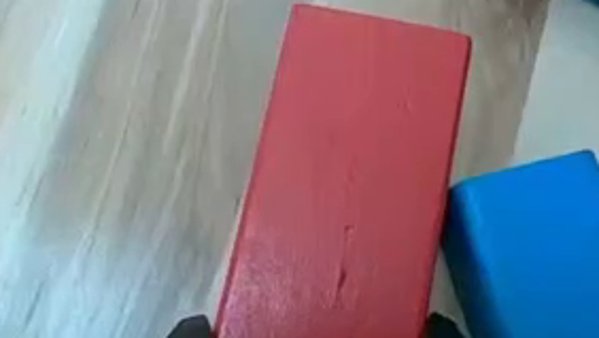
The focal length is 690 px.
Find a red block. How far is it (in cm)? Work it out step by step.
Location: (338, 232)
Opposite edges: (249, 185), (441, 224)
Apparent size = sqrt((441 - 249)^2 + (224 - 185)^2) = 196 px
Actual size ≈ 2.8 cm
Depth = focal length * actual size / apparent size = 690 * 2.8 / 196 = 9.9 cm
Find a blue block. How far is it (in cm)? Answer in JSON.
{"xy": [561, 313], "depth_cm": 10.2}
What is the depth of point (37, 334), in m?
0.111
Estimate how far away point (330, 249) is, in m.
0.098
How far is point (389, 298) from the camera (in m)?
0.096
